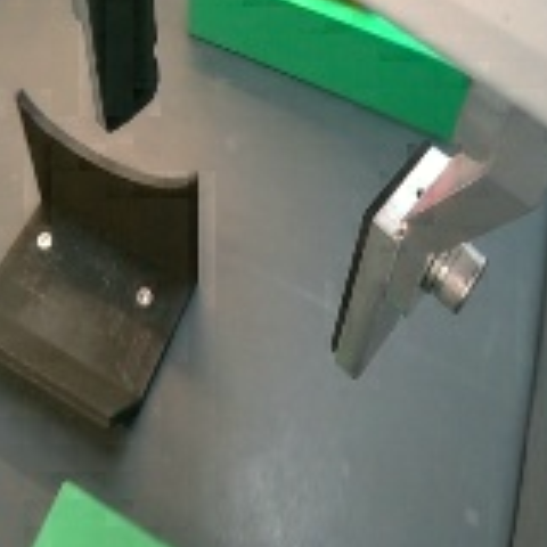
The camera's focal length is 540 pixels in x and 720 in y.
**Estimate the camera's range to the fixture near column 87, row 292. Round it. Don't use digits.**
Thirty-three centimetres.

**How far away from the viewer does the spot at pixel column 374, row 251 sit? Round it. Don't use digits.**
Twelve centimetres.

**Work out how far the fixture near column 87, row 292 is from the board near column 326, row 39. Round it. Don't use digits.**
Twenty-four centimetres.

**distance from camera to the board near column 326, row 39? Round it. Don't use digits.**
Forty-three centimetres.

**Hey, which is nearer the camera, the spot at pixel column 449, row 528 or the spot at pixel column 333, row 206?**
The spot at pixel column 449, row 528.

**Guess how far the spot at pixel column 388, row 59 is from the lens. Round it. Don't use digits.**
Forty-two centimetres.

